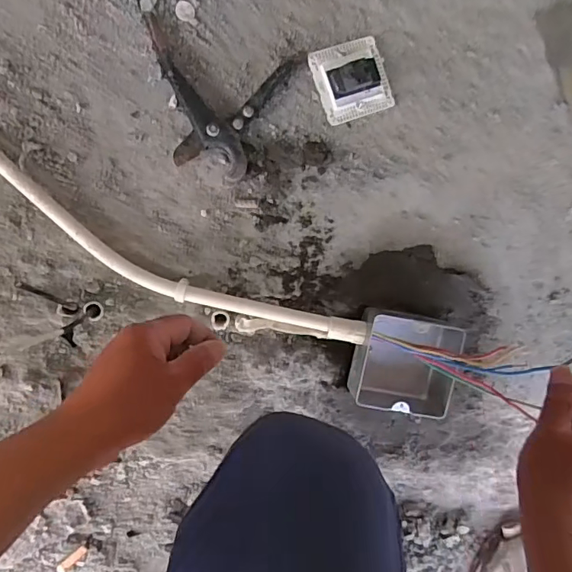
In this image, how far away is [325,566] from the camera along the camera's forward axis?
28.2cm

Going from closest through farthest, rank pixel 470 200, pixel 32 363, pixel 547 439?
pixel 547 439 → pixel 32 363 → pixel 470 200

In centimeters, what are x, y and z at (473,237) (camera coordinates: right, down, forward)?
(22.2, -5.7, 56.9)

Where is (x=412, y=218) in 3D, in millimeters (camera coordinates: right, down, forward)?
(146, -78, 559)

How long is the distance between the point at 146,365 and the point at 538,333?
18.70 inches

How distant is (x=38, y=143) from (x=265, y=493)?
16.20 inches

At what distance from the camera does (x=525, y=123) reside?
1.902 ft

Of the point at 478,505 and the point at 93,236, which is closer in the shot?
the point at 93,236

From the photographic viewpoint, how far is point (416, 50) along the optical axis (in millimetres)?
557

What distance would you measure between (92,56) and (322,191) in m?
0.280

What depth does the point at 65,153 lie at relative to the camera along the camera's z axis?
49.8cm

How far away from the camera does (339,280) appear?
55.6cm

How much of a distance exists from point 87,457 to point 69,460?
1.1 cm

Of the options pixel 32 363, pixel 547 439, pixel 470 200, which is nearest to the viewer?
pixel 547 439

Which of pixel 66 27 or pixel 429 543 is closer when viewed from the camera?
pixel 66 27

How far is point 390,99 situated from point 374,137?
0.045m

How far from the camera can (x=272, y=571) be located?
0.912ft

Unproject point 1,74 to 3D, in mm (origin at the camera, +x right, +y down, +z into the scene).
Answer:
(-285, -212, 483)

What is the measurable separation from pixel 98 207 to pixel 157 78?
15.1 cm

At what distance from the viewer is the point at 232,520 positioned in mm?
291

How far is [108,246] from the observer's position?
1.648 ft

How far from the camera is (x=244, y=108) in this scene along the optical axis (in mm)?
515
